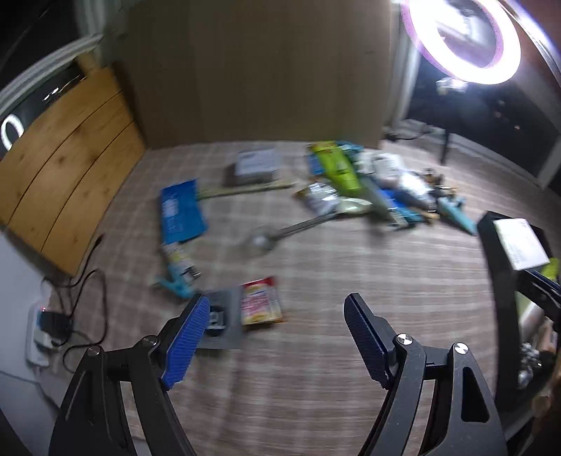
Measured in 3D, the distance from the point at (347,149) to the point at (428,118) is 33.3 centimeters.
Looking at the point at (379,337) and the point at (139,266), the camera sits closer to the point at (379,337).
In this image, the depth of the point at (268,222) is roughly 30.9 centimeters.
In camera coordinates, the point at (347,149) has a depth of 37.0 centimeters.
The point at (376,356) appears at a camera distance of 6.8 centimeters.
